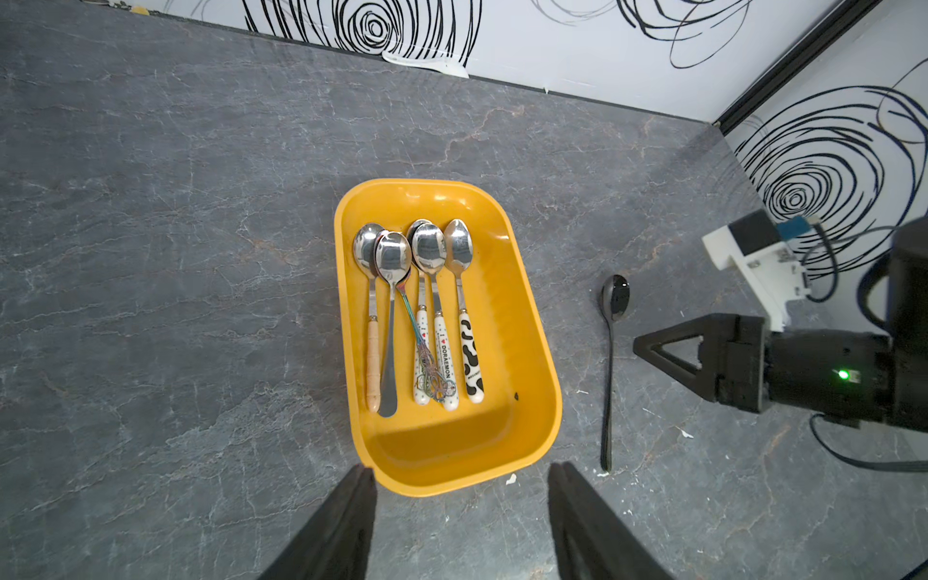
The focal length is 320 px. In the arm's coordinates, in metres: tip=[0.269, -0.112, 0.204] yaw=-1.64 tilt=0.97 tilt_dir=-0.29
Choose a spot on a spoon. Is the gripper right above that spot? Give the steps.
Spoon: pixel (609, 362)
Spot straight below the gripper: (386, 470)
Offset right in the picture ≈ 0.244 m
Offset up in the picture ≈ 0.103 m
Picture right, in the arm's axes = (cos(yaw), sin(yaw)) = (cos(-1.64), sin(-1.64)) = (-0.069, -0.998)
Picture up, in the arm's axes = (-sin(yaw), cos(yaw)) = (0.998, -0.069)
Move = offset right × picture right + offset up × picture up = 0.244 × (-0.069, -0.998) + 0.103 × (0.998, -0.069) = (0.086, -0.251) m
Target = tip + move = (0.269, -0.112) + (0.086, -0.251) = (0.355, -0.363) m
Length of the move = √(0.086² + (-0.251)²) = 0.265 m
Lined up (within 0.02 m)? 0.265 ≥ 0.02, so no
